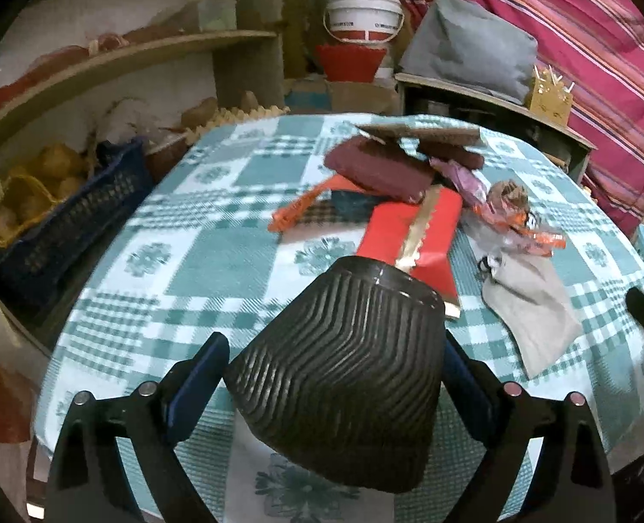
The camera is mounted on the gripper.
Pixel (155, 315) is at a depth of 0.158m.
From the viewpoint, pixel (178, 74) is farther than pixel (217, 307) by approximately 0.393m.
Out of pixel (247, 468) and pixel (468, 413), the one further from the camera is pixel (247, 468).
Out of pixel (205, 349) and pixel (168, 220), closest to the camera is pixel (205, 349).
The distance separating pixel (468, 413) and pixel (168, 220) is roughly 0.282m.
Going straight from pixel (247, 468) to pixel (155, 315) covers 0.120m.
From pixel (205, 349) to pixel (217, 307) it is 0.077m.
